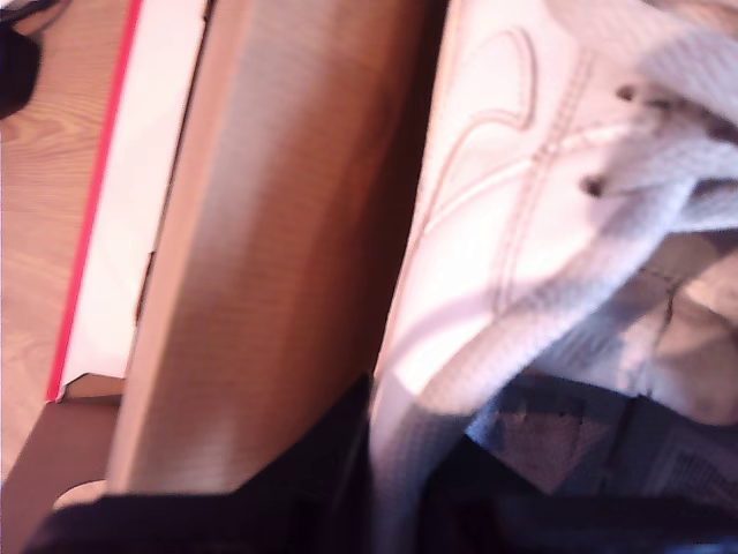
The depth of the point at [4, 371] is 43.4 cm.
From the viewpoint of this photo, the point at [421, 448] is 9.0 cm away.
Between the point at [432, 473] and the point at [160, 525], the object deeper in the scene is the point at [432, 473].
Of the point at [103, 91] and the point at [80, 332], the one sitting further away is the point at [103, 91].
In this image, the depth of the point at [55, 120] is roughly 42.9 cm.
